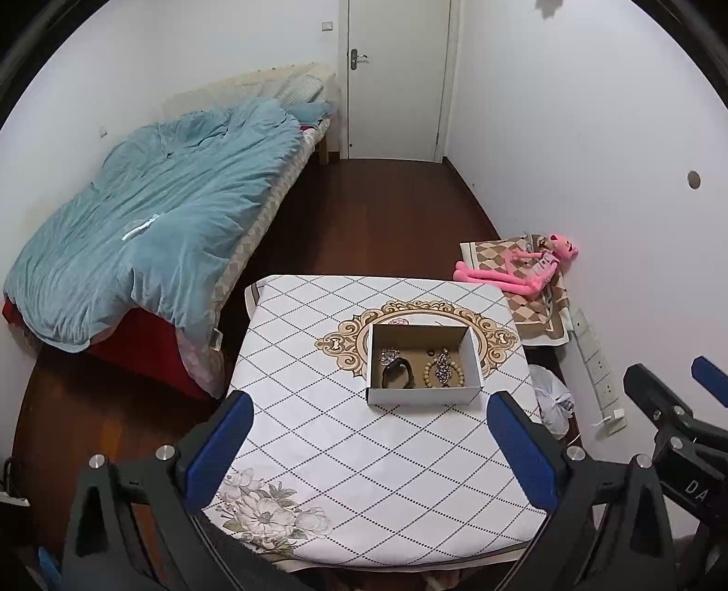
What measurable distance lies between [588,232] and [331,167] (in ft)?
6.776

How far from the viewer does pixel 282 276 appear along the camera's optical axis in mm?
658

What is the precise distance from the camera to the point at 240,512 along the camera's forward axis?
0.997ft

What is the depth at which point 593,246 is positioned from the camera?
70.2cm

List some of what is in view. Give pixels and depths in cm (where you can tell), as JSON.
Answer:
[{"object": "wooden bead bracelet", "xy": [443, 375]}, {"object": "open cardboard box", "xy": [424, 396], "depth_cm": 41.3}, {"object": "black band", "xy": [397, 373]}, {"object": "table", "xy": [348, 458], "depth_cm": 38.4}, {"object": "blue duvet", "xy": [149, 227], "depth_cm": 51.6}]

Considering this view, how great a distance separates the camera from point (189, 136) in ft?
4.729

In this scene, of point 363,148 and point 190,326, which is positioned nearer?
point 190,326

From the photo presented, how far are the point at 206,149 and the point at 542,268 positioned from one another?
1699mm

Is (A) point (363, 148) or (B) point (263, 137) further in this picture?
(A) point (363, 148)

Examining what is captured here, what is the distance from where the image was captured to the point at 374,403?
0.443m

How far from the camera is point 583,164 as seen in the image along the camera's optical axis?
2.255 feet

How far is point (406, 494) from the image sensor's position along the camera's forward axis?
34.3 cm

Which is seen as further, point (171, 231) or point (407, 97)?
point (407, 97)

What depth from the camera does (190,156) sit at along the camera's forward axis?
1161 mm

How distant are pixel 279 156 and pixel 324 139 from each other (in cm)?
137.2

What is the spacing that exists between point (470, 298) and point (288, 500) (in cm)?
54.9

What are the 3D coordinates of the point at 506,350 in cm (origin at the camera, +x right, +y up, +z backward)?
(28.9, -11.0, -51.9)

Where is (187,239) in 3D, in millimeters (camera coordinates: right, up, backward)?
(-389, 129, -532)
